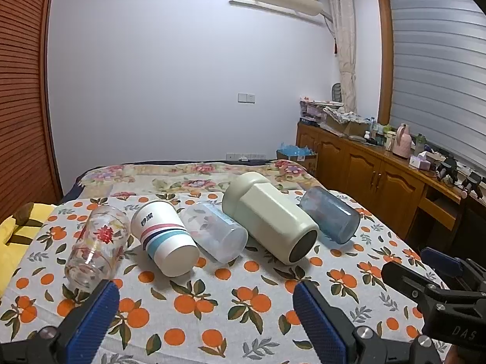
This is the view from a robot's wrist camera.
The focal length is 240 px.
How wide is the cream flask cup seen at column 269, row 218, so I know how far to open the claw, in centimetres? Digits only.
7.6
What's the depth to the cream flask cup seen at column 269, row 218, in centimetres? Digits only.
30.1
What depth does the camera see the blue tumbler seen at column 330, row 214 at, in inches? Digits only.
13.9
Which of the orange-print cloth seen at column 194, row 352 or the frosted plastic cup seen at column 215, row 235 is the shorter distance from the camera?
orange-print cloth
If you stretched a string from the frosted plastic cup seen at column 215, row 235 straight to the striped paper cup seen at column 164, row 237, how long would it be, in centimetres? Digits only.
6.6
